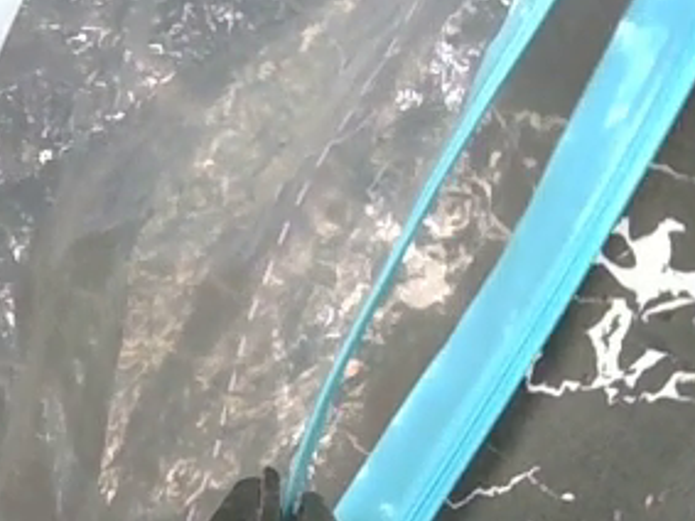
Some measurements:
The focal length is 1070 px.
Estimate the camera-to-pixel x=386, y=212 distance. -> roughly 26 cm
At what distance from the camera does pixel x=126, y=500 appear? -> roughly 24 cm
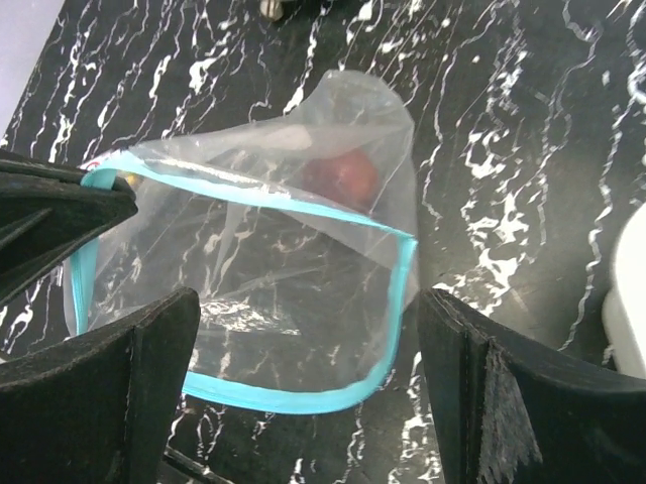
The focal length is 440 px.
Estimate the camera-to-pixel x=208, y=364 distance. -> roughly 39 cm
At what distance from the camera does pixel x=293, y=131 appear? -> roughly 41 cm
